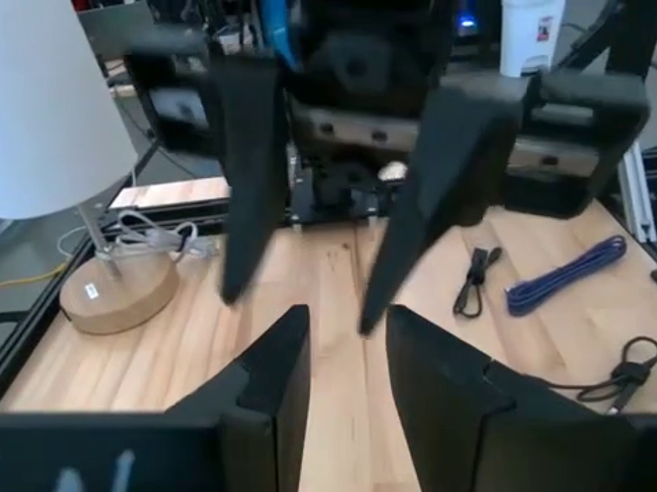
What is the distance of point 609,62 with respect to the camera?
1.731 ft

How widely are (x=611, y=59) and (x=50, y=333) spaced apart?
74.4cm

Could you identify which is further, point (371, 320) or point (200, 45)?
point (200, 45)

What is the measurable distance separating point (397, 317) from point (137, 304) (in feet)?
1.583

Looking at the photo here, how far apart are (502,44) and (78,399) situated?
12.055 ft

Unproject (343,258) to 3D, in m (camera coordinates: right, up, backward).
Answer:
(0.019, -0.016, -0.582)

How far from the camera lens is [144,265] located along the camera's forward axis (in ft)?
1.841

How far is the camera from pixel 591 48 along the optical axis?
0.519m

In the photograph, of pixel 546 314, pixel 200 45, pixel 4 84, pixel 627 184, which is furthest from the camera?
pixel 627 184

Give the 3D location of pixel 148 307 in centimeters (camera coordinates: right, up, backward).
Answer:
(-21.7, -7.4, -52.5)

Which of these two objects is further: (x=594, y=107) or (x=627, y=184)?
(x=627, y=184)

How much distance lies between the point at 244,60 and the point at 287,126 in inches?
1.19

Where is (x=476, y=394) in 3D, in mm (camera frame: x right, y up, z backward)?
(21, -21, -64)

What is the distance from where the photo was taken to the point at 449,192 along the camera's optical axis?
0.477 feet

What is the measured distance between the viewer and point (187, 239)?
596 mm

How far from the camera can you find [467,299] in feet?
1.632

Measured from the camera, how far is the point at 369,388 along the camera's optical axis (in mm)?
420

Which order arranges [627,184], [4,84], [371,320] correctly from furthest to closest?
[627,184] → [4,84] → [371,320]

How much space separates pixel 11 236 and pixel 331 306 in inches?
105.64

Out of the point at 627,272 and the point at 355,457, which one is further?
the point at 627,272

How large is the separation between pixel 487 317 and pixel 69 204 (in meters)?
0.438

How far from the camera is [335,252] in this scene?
592 mm

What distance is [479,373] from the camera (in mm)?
71
